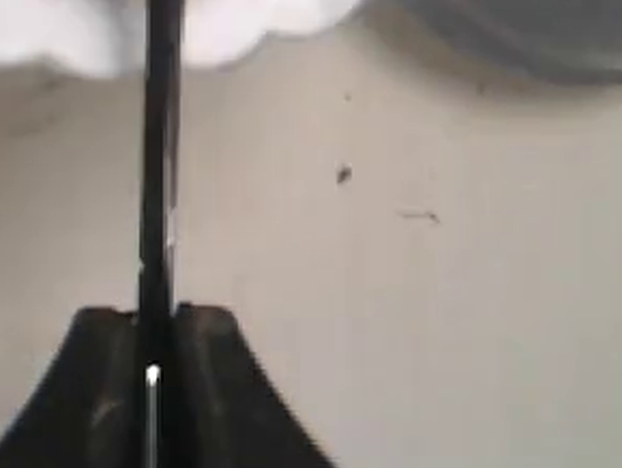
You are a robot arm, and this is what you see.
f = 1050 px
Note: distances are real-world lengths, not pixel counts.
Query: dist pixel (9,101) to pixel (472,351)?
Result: roughly 186 millimetres
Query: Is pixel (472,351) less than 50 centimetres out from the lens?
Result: Yes.
